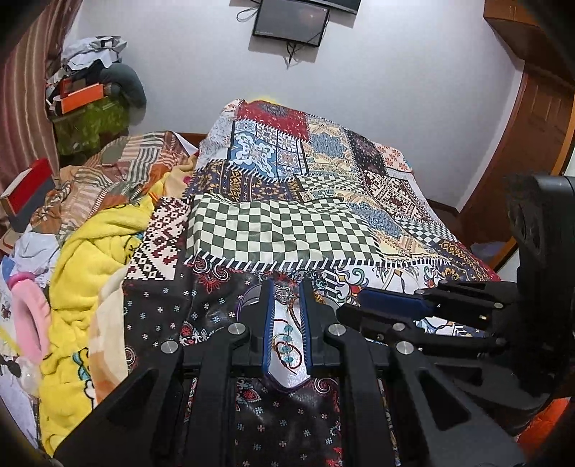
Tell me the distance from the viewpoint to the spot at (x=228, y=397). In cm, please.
around 4.9 cm
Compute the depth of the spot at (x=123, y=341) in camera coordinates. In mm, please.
around 165 mm
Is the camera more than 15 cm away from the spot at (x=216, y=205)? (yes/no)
yes
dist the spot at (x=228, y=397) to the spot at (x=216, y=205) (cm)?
around 26.2 cm
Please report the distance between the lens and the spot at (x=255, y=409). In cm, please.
around 13.4 cm
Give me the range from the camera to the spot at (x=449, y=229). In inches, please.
around 67.8 in
